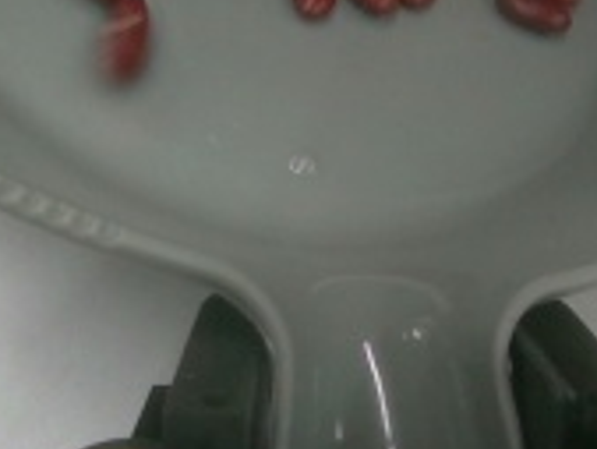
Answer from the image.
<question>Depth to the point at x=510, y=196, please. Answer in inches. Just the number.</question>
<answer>4.9</answer>
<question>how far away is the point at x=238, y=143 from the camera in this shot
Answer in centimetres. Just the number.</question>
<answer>11.7</answer>
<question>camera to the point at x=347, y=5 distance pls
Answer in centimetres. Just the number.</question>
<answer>13.7</answer>
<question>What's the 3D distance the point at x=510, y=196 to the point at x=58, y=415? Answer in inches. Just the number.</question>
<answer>3.0</answer>
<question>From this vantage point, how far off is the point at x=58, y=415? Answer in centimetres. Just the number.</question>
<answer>10.9</answer>
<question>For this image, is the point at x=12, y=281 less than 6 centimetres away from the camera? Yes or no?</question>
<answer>no</answer>
